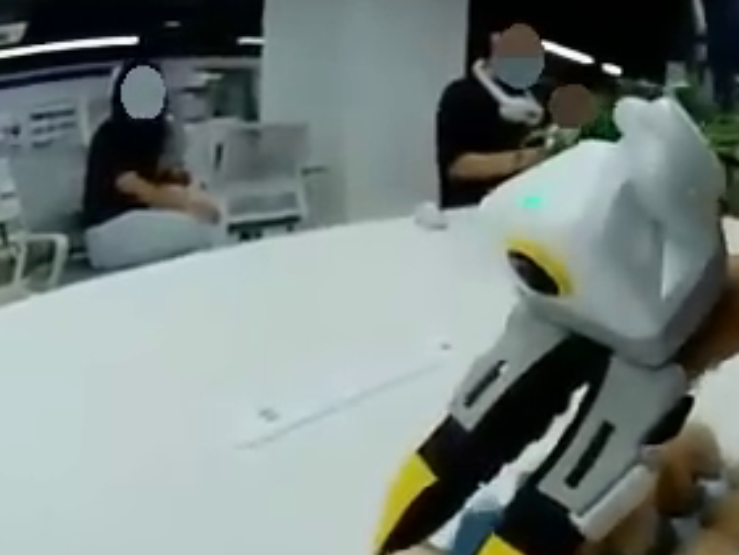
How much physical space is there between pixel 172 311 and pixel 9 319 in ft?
0.88

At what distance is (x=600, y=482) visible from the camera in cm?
16.8

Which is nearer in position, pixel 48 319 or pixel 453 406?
pixel 453 406

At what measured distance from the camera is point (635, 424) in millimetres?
171

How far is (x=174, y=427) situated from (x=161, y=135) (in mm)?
1994

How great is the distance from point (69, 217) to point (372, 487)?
6.928 feet

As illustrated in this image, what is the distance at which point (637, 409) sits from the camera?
0.17 metres

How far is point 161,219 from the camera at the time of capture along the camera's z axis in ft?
6.38

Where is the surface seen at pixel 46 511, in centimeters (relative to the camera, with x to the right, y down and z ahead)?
(-22.1, 13.8, 30.0)

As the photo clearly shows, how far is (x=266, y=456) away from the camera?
1.191ft

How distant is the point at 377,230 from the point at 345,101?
2.39m

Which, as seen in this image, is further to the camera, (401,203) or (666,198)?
(401,203)

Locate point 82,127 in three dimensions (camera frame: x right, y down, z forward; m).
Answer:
(-2.700, -1.468, 4.605)

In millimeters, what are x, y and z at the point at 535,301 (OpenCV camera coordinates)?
(62, 8, 205)

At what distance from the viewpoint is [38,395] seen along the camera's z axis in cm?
45.6

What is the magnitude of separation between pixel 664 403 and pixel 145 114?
7.472 feet

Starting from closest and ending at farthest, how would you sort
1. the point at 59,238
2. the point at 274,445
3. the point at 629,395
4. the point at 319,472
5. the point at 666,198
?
the point at 666,198 < the point at 629,395 < the point at 319,472 < the point at 274,445 < the point at 59,238

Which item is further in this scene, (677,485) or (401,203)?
(401,203)

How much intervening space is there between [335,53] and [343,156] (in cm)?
67.7

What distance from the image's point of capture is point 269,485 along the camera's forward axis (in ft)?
1.09

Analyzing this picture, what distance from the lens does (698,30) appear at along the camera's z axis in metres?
1.79

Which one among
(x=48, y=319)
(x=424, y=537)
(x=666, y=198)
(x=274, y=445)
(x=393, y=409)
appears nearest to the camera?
(x=666, y=198)

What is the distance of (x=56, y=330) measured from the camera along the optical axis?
623mm
